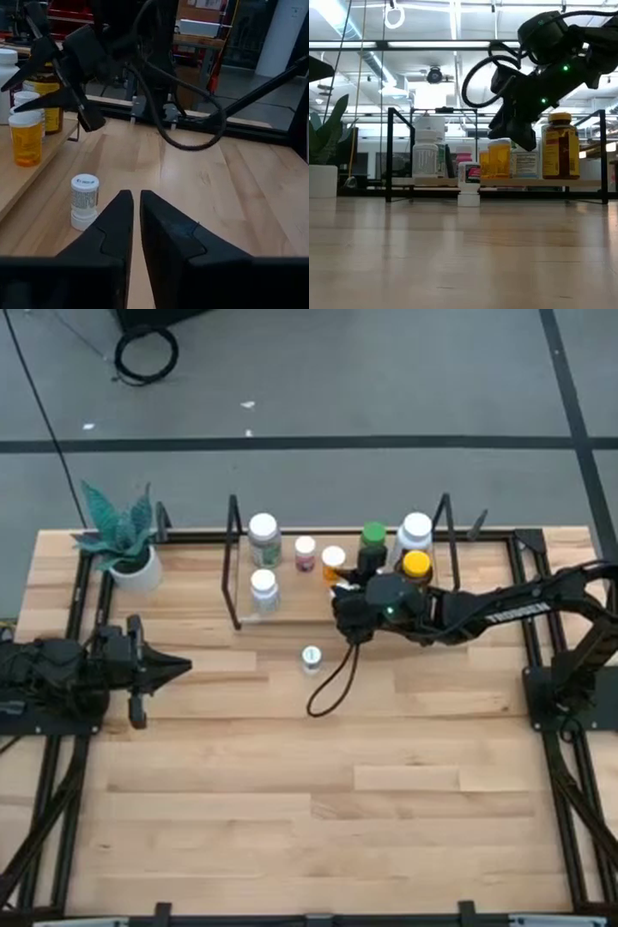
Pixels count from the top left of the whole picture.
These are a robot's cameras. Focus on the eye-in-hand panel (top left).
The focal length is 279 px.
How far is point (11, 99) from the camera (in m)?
0.505
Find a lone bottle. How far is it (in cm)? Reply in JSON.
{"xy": [85, 195], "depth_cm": 33.7}
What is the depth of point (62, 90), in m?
0.366
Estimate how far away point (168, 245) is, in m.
0.071
